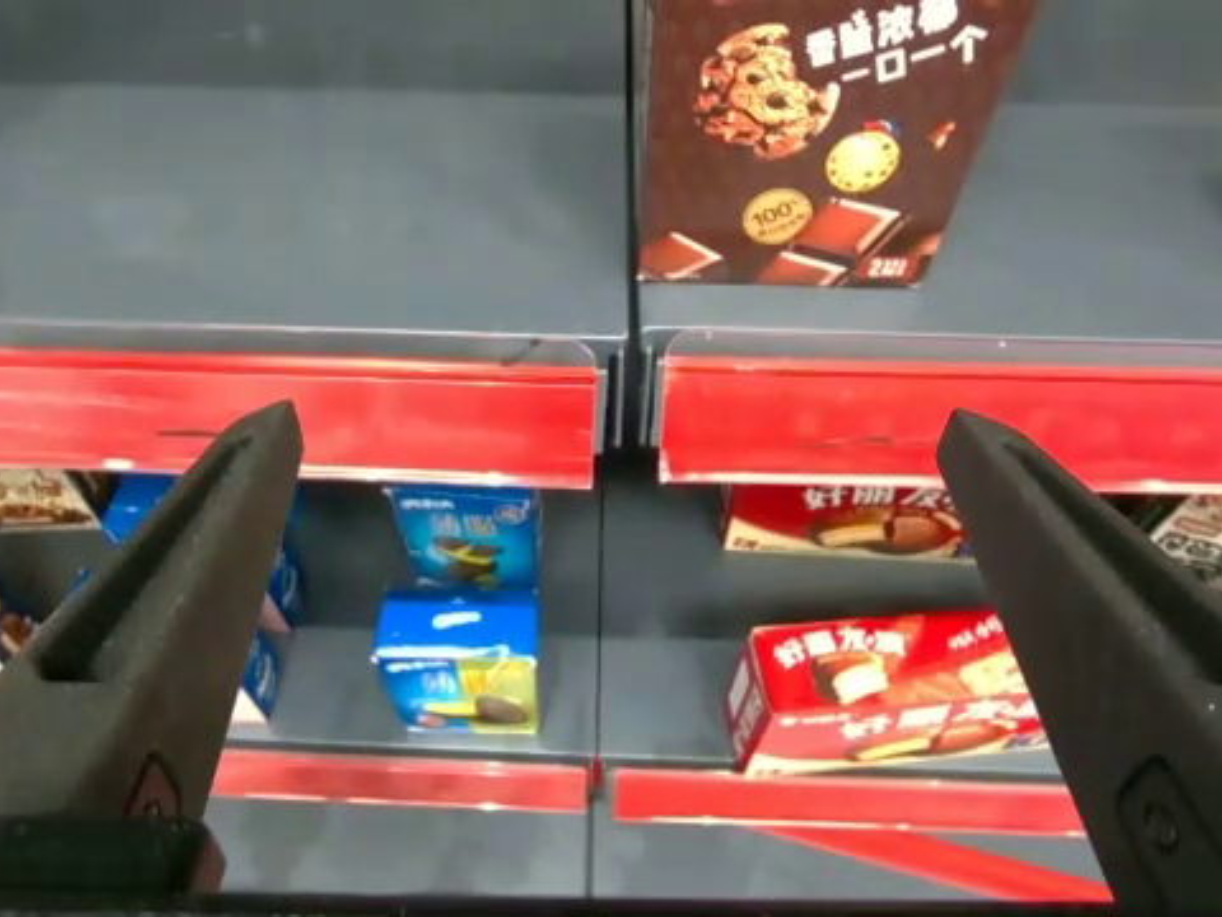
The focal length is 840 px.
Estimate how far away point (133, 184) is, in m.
0.31
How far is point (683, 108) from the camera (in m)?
0.22
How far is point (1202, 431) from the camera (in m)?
0.26
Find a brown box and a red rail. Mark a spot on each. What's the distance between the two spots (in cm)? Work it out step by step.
Brown box: at (826, 128), depth ≈ 22.4 cm
Red rail: at (176, 408), depth ≈ 26.3 cm
Offset in the image plane ≈ 20.7 cm
Depth offset = 26.3 − 22.4 = 3.9 cm
Total distance = √(offset in the image plane² + depth offset²) = √(20.7² + 3.9²) = 21.1 cm
